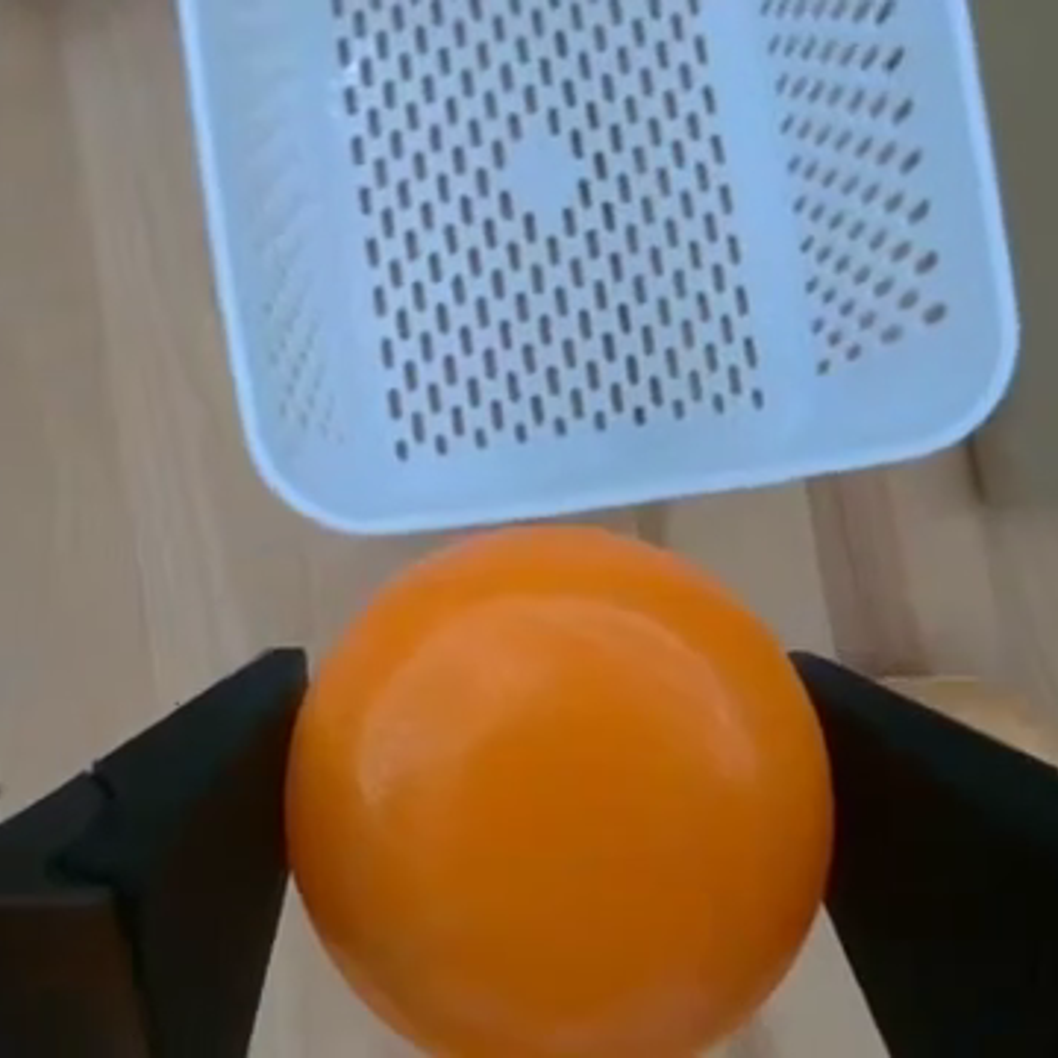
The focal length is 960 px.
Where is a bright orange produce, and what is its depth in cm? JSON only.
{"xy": [562, 797], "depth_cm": 7.3}
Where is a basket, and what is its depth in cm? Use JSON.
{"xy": [609, 221], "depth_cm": 25.9}
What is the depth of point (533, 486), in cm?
25.7
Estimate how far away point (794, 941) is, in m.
0.077
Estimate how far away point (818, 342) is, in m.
0.249
